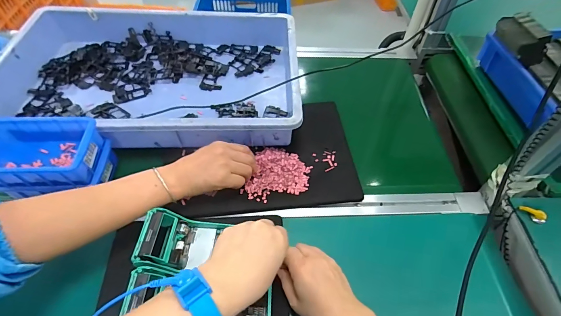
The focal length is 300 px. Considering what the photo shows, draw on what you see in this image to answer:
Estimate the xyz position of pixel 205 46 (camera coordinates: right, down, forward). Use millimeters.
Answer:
(-176, -265, 757)

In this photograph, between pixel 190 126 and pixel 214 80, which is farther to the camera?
pixel 214 80

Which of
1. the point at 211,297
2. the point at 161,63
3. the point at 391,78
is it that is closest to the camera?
the point at 211,297

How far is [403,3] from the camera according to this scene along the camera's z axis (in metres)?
0.91

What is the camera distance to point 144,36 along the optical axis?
0.74 meters

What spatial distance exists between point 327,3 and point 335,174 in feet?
5.75

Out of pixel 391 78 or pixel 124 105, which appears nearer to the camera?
pixel 124 105

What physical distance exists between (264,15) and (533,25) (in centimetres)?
55.7

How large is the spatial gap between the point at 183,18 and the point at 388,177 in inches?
31.63

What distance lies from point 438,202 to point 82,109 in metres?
0.70

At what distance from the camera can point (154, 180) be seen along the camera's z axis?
17.39 inches

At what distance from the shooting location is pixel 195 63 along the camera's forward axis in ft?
2.25

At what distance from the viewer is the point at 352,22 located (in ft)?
6.15

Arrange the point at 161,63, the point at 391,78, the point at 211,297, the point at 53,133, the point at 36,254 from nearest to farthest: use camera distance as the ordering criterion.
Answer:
the point at 211,297 < the point at 36,254 < the point at 53,133 < the point at 161,63 < the point at 391,78

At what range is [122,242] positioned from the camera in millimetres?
459

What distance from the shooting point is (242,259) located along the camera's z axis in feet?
1.00

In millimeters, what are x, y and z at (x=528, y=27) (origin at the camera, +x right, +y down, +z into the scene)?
(479, -252, 565)

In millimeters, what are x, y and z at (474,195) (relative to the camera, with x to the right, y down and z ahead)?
(343, 67, 509)

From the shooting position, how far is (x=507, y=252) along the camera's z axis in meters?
0.51

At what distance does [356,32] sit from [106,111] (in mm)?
1601

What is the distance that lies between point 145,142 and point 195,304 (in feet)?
1.23

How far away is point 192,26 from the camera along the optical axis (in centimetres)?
73.6

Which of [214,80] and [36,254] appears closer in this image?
[36,254]
